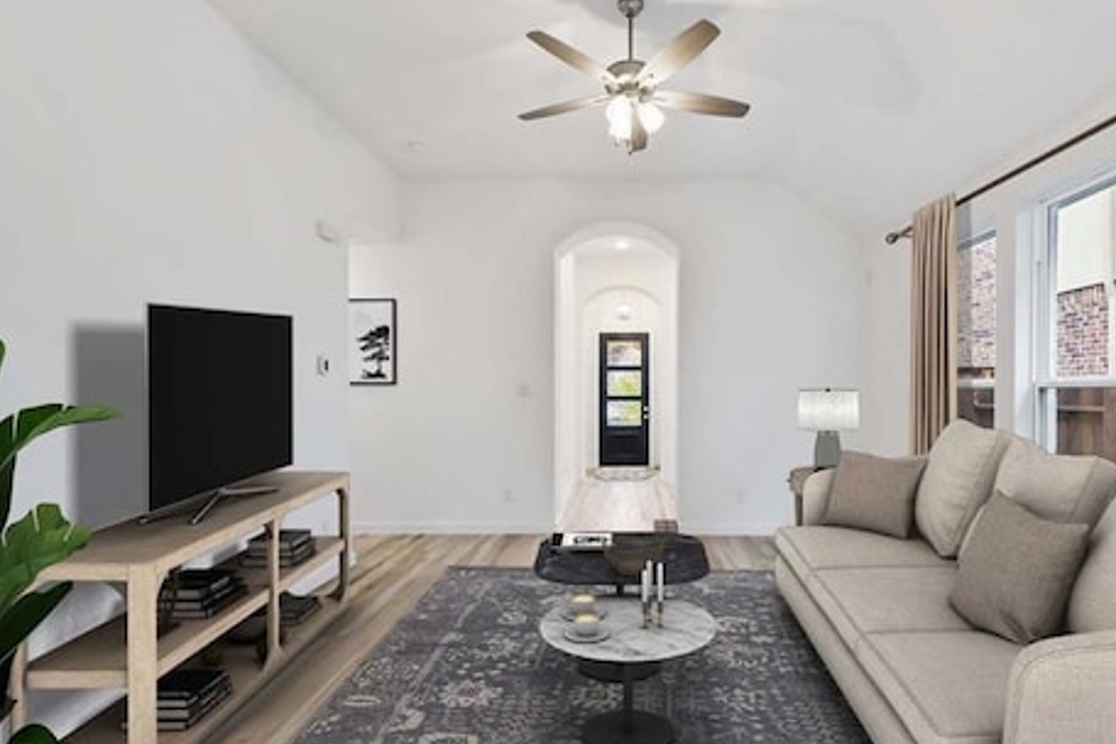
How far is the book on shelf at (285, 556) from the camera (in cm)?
344.1
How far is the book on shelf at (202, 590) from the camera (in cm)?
272.1
